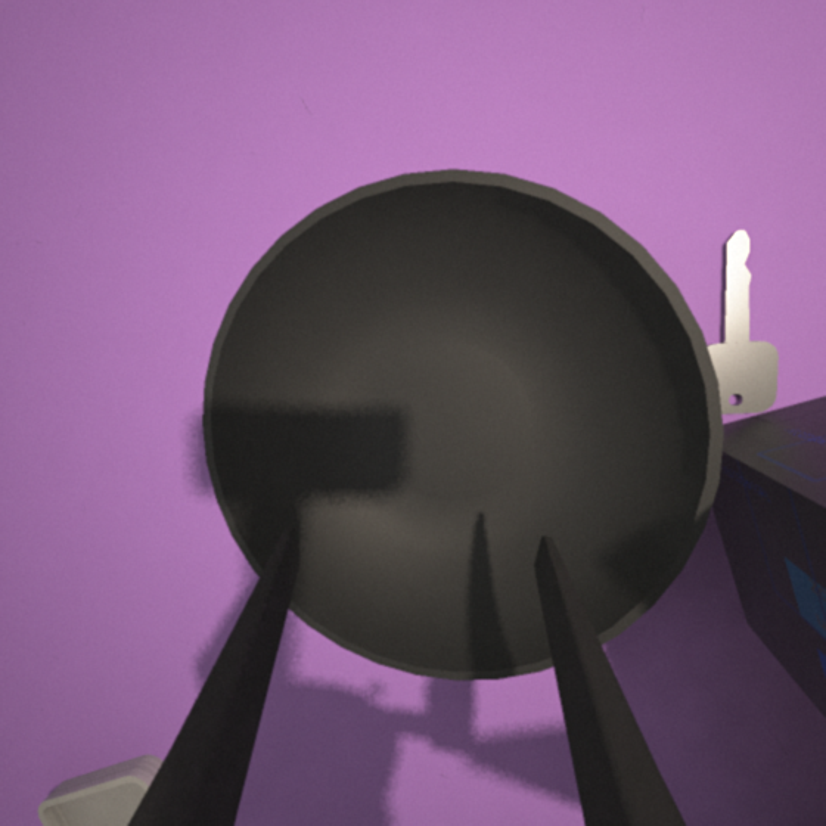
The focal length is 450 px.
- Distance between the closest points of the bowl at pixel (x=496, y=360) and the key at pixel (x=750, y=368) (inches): 1.0 inches
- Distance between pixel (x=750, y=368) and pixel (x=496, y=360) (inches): 3.1 inches
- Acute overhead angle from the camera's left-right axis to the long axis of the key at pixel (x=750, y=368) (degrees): 85°
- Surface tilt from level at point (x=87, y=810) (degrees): 0°
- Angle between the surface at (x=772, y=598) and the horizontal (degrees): 90°
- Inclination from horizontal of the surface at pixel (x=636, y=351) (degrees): 50°
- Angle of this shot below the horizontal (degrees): 75°
